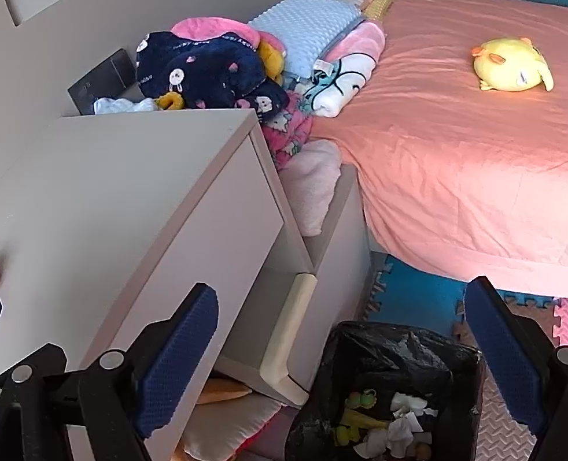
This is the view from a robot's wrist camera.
(1) is the open drawer at (x=292, y=321) behind the yellow plush at (x=512, y=67) depth-wise
Solution: no
(2) Straight-line distance, the open drawer at (x=292, y=321) to the yellow plush at (x=512, y=67), in centimeters? Reply in plain English.
Solution: Going straight from the open drawer at (x=292, y=321) to the yellow plush at (x=512, y=67) covers 73.9 cm.
(3) Tell me the distance between the spot at pixel (x=560, y=23) and the spot at pixel (x=238, y=286). Give it in centimeters. Reply in plain English.
Solution: The distance separating the spot at pixel (x=560, y=23) and the spot at pixel (x=238, y=286) is roughly 147.8 cm.
(4) what depth is the spot at pixel (x=443, y=13) at
Give it in centimeters. Reply in plain English.
Solution: From the viewpoint of this photo, the spot at pixel (x=443, y=13) is 110.2 cm away.
(5) Give me the direct distance from the spot at pixel (x=564, y=364) to the spot at pixel (x=348, y=81). Give it in centimeters. Reply in plain English.
Solution: A string stretched from the spot at pixel (x=564, y=364) to the spot at pixel (x=348, y=81) would measure 82.8 cm.
(6) Need to know the nearer one: the spot at pixel (x=348, y=81) or the spot at pixel (x=564, y=364). Reply in plain English.
Solution: The spot at pixel (x=348, y=81) and the spot at pixel (x=564, y=364) differ in depth, and the closer of them is the spot at pixel (x=564, y=364).
